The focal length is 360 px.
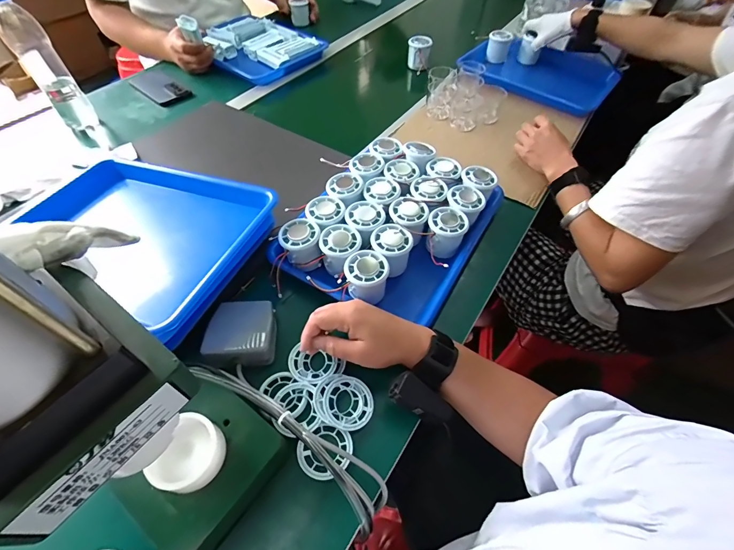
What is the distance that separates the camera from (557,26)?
0.809 meters

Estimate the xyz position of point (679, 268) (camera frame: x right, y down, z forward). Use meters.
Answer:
(0.495, -0.010, 0.566)

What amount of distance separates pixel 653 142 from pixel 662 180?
0.050m

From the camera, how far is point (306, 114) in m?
1.900

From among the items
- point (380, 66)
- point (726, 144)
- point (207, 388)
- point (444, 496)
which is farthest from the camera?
point (380, 66)

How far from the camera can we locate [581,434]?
327mm

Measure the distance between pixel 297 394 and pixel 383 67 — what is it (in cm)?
189.0

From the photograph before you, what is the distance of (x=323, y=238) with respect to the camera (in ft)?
1.584

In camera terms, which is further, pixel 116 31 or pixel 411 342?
pixel 116 31

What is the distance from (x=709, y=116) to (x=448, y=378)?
430 millimetres

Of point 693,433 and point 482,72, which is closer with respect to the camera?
point 693,433

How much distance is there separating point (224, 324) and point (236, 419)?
12.6cm

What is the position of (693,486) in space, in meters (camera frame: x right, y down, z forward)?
(0.194, 0.126, 0.212)

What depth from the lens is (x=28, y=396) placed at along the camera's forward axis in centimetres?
14.2

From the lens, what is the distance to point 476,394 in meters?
0.391

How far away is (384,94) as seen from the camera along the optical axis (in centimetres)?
190.2

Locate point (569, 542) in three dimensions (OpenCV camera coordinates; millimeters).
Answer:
(137, 182, 242)

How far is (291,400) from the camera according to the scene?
403 mm

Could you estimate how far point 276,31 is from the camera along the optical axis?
3.142ft

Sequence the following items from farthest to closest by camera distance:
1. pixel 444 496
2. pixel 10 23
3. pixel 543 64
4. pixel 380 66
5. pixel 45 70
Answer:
pixel 380 66 > pixel 543 64 > pixel 45 70 > pixel 10 23 > pixel 444 496

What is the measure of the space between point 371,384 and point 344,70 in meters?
1.777

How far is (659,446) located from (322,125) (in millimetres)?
1990

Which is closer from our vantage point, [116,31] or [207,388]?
[207,388]
